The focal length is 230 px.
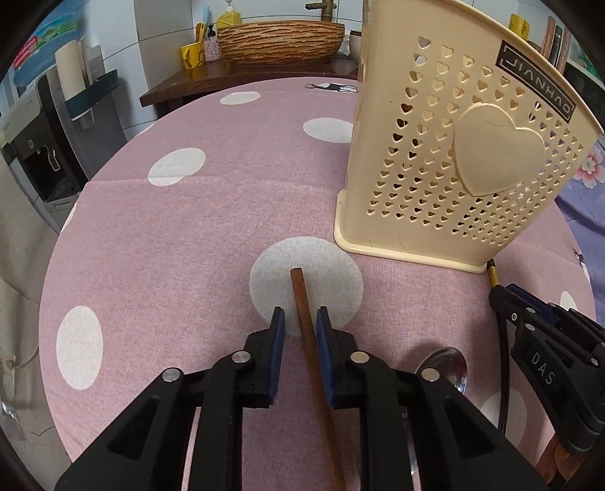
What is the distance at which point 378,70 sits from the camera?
6.0cm

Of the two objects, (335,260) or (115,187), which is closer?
(335,260)

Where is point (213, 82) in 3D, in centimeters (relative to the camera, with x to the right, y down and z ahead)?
(-22.7, -43.6, 44.0)

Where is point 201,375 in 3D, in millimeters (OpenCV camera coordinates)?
(-36, 43, 69)

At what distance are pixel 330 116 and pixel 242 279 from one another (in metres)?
0.253

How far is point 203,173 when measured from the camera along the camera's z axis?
0.201 meters

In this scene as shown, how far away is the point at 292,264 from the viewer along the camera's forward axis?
15.0cm

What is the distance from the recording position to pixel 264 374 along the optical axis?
7.1 centimetres

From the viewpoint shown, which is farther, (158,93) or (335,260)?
(158,93)

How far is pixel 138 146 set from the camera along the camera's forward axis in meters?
0.244

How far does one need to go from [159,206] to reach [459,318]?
0.842ft

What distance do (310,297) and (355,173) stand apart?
7.6 centimetres

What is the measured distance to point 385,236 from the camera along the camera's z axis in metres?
0.140

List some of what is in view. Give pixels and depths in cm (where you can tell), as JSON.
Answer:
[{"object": "yellow soap bottle", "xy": [227, 15]}, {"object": "dark counter", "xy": [212, 81], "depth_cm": 43.6}, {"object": "woven wooden basin", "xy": [280, 39]}]

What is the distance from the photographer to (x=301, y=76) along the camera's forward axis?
1.443 ft

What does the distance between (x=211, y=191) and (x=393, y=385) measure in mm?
192

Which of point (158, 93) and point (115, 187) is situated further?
point (158, 93)

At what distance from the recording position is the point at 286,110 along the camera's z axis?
0.924 feet
